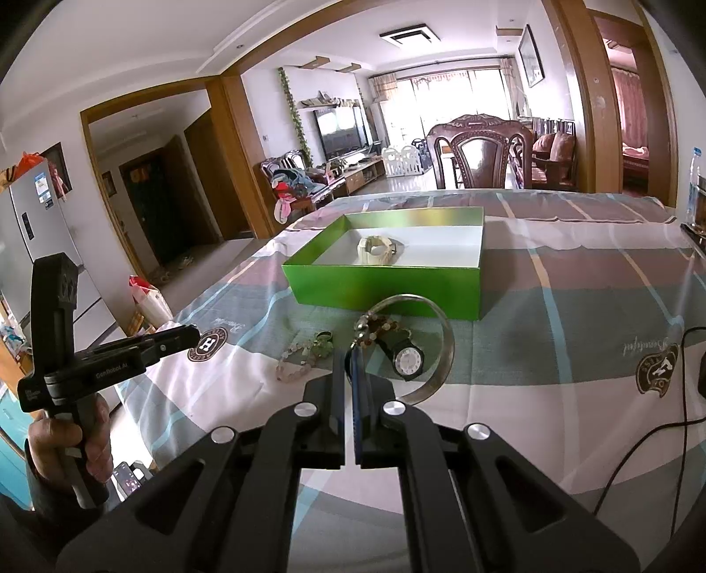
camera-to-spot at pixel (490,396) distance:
21 centimetres
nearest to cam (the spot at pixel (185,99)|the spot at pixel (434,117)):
the spot at pixel (185,99)
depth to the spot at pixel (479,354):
26 centimetres
